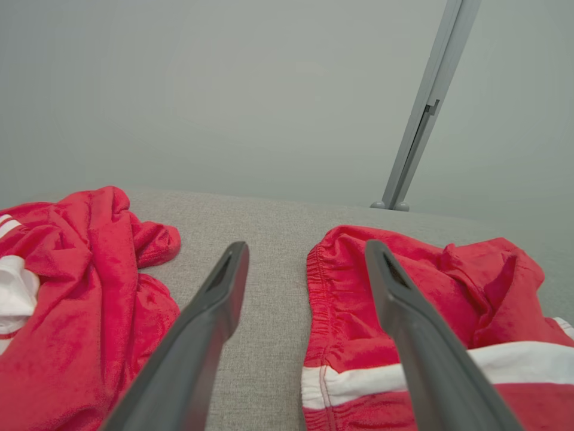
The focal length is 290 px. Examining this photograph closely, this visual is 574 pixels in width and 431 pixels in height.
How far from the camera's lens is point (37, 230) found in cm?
25.2

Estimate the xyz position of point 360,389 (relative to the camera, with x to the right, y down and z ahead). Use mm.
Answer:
(41, 99, 157)

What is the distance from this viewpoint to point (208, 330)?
0.073 metres

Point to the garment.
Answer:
(488,293)

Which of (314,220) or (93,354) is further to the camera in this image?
(314,220)

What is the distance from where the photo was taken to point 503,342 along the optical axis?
176 millimetres

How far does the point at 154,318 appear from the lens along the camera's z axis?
0.213m

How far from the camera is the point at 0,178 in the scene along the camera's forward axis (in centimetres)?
66.9

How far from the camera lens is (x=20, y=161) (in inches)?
25.57

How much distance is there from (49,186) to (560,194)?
4.260ft

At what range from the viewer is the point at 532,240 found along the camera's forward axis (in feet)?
1.393

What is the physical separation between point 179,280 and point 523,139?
0.831 metres

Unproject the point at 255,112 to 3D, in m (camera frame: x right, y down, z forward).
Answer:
(-0.064, -0.212, 0.621)

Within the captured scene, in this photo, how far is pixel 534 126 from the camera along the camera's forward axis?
0.655 metres

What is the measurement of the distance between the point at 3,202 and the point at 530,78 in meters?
1.224

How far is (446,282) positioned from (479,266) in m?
0.043

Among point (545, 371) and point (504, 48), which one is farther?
point (504, 48)

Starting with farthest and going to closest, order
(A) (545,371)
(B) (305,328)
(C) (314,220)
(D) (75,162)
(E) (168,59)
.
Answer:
(D) (75,162), (E) (168,59), (C) (314,220), (B) (305,328), (A) (545,371)
